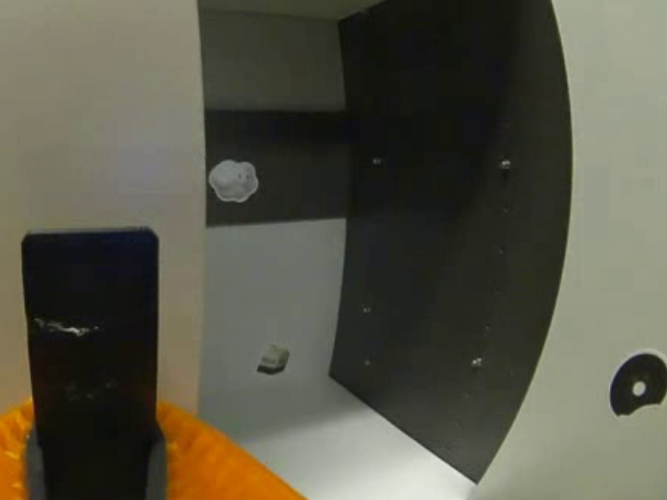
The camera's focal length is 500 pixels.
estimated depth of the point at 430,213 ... 401 mm
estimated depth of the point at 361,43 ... 430 mm
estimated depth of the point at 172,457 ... 111 mm
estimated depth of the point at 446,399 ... 392 mm
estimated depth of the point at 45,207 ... 116 mm
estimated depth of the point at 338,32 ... 455 mm
